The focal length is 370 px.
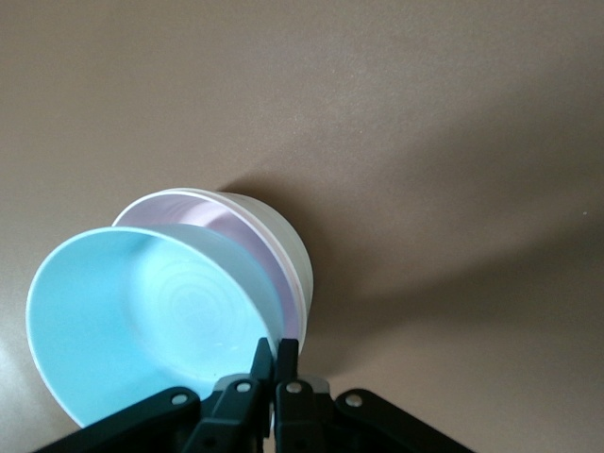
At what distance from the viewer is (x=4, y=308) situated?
331 millimetres

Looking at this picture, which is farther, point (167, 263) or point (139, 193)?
point (139, 193)

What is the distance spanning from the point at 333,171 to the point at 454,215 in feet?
0.22

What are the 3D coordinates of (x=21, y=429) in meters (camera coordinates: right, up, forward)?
(-0.286, -0.204, 0.367)

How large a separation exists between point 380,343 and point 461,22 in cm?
17.0

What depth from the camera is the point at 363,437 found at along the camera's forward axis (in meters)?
0.10

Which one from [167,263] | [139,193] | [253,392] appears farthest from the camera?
[139,193]

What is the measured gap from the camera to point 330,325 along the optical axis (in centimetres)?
22.3

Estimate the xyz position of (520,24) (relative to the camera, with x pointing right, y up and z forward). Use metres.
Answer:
(0.092, 0.087, 0.155)

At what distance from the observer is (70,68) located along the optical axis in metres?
0.24

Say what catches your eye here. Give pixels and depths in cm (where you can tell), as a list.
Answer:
- pink bowl [231, 221]
- blue bowl [142, 310]: 19.8 cm
- white bowl [289, 245]: 18.9 cm

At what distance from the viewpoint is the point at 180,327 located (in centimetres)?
19.8

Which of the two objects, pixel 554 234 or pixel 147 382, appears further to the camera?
pixel 147 382

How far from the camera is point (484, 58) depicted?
0.16 m

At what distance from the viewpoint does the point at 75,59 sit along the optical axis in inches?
9.48

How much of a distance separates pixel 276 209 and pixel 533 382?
0.17 m

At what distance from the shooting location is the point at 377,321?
0.21 metres
